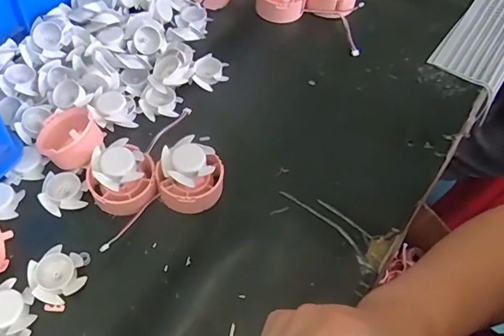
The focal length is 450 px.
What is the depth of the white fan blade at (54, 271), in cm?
33.2
